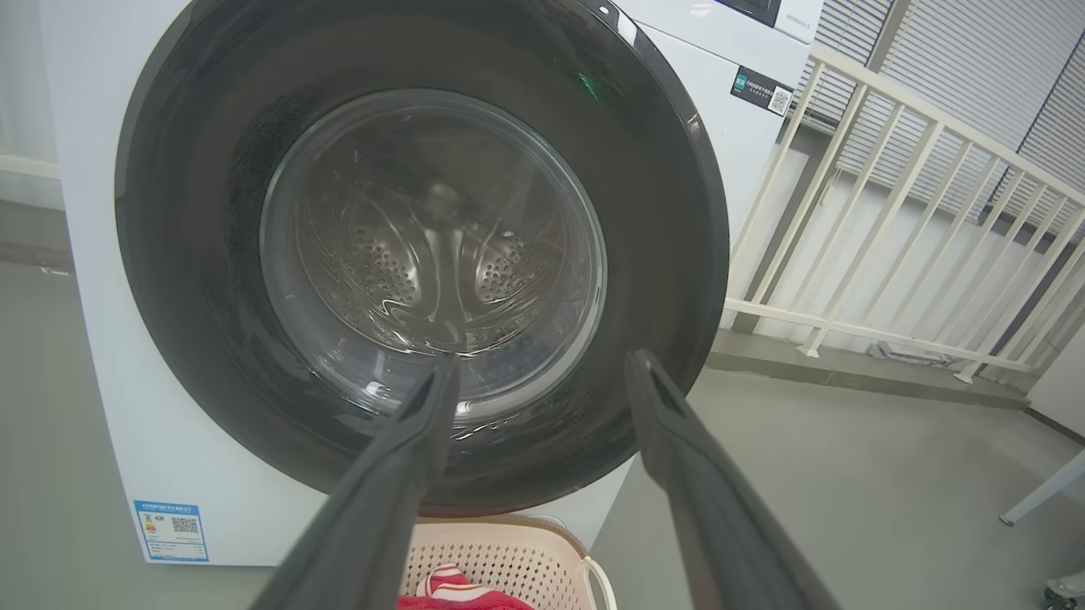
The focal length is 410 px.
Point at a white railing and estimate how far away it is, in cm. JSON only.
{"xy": [951, 320], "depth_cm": 185.2}
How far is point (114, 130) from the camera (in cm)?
29.5
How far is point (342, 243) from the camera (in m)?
0.399
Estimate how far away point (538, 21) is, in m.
0.285
